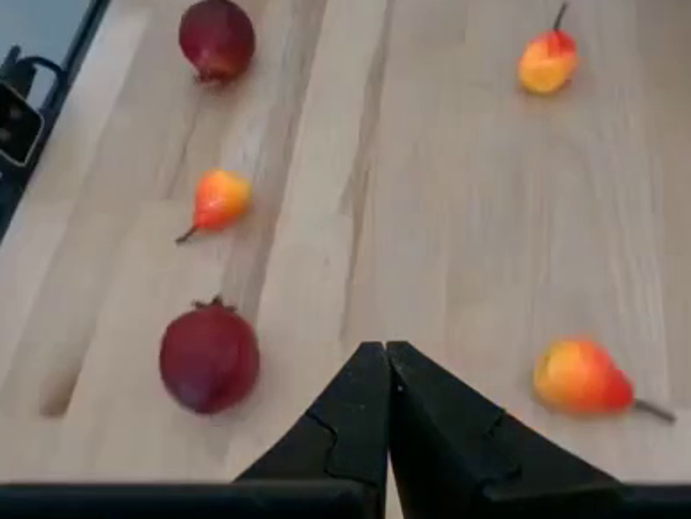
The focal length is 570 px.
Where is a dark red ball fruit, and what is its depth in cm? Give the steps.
Location: (210, 351)
Edge pixels: (172, 321), (246, 395)
Size in the image = √((246 - 172)² + (395 - 321)²) = 105 px
Real size ≈ 4.7 cm
Distance = focal length × real size / size in the image = 570 × 4.7 / 105 = 25.5 cm
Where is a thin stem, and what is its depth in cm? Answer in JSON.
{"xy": [645, 406], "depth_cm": 22.8}
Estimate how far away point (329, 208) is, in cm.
31.1
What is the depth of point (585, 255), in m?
0.264
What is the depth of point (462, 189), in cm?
29.6
